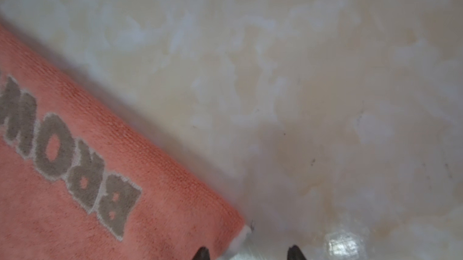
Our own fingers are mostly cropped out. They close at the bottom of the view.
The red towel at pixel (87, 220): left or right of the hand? Left.
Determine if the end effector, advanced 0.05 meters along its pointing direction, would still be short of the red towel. No.
